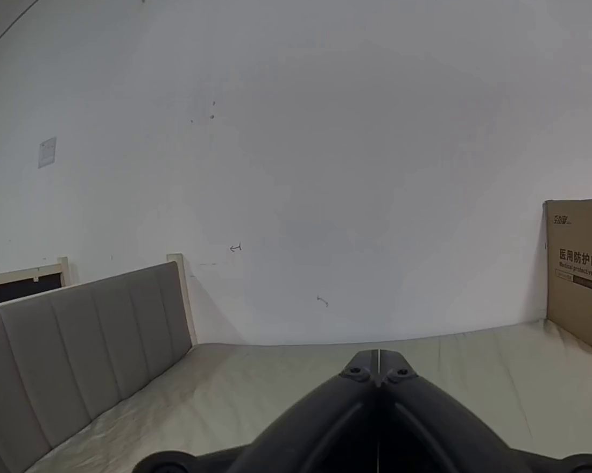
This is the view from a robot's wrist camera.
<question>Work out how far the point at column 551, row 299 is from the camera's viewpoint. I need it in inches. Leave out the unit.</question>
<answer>35.6</answer>
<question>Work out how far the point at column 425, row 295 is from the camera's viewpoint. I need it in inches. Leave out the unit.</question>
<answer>42.1</answer>
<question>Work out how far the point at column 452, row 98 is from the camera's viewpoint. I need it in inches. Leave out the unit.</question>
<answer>38.8</answer>
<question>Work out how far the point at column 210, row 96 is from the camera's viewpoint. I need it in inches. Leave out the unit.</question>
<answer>48.3</answer>
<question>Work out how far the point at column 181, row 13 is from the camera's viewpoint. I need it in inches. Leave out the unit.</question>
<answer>49.4</answer>
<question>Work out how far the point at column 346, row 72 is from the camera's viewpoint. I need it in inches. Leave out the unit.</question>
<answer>42.6</answer>
